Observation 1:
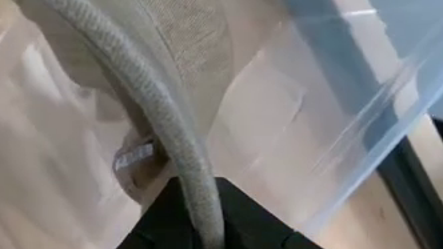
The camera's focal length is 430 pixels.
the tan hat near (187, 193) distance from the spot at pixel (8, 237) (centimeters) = 24
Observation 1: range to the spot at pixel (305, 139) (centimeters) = 28
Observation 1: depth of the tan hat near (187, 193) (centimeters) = 8
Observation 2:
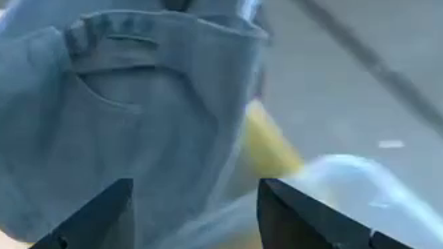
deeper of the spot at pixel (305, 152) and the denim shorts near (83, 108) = spot at pixel (305, 152)
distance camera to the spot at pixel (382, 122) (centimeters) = 193
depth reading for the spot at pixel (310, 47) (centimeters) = 225
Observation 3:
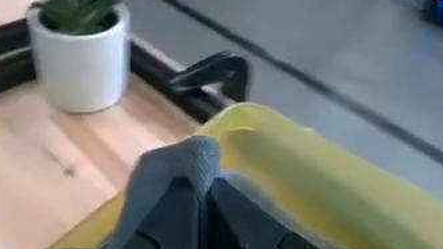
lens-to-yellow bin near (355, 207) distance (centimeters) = 29
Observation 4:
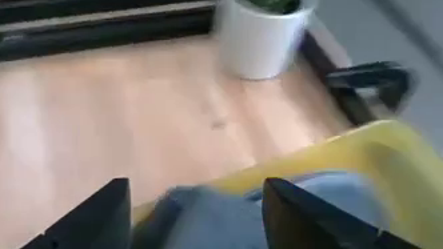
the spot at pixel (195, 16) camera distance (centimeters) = 43
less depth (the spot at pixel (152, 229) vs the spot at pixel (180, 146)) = spot at pixel (152, 229)
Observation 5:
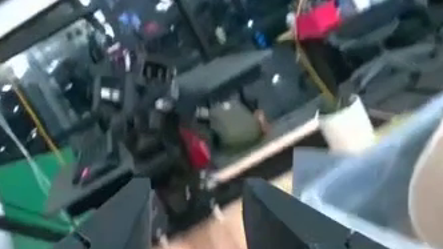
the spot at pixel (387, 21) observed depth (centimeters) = 378
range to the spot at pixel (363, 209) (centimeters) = 37
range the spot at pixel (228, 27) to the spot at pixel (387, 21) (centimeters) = 132
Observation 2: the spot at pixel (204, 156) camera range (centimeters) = 20
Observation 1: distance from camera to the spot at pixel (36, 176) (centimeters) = 27
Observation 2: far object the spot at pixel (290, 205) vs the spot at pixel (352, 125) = spot at pixel (352, 125)
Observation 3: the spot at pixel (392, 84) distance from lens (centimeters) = 205
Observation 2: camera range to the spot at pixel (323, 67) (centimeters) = 215
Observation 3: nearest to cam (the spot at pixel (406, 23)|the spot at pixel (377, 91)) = spot at pixel (377, 91)
